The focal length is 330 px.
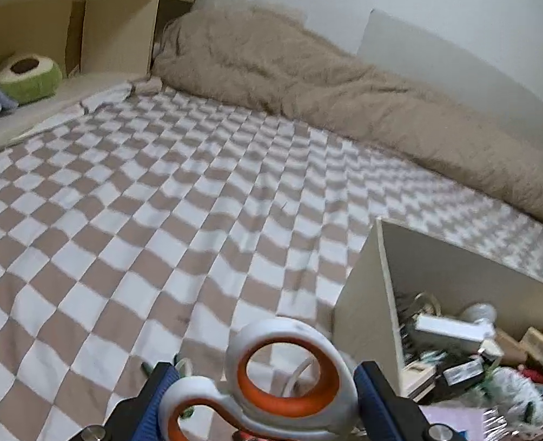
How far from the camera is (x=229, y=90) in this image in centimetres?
81.7

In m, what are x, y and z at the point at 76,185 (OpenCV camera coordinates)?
(-0.257, -0.058, 0.390)

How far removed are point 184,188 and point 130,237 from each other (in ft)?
0.431

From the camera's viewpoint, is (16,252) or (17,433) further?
(16,252)

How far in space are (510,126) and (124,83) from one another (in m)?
1.297

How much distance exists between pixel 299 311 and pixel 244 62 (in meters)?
0.715

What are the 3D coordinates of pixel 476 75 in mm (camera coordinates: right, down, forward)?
(734, -568, 966)

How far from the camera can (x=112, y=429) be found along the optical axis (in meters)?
0.066

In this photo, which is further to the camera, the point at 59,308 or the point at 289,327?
the point at 59,308

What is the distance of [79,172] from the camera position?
416 millimetres

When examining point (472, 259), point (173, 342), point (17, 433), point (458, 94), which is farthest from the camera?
point (458, 94)

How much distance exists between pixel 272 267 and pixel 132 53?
0.801m

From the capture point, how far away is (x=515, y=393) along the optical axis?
20.0 centimetres

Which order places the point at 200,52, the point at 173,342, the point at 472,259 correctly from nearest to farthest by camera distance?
the point at 173,342 < the point at 472,259 < the point at 200,52

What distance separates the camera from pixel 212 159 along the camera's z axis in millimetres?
543

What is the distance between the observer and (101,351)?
0.725 feet

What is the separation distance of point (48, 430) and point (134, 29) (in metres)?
0.955

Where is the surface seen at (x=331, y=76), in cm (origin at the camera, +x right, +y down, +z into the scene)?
(16.6, -40.9, 86.3)

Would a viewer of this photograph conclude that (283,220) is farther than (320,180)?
No

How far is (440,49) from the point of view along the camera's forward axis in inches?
37.72

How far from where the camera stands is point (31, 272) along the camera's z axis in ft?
0.824

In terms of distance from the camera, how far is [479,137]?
841 millimetres

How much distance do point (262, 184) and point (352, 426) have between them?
0.448 m
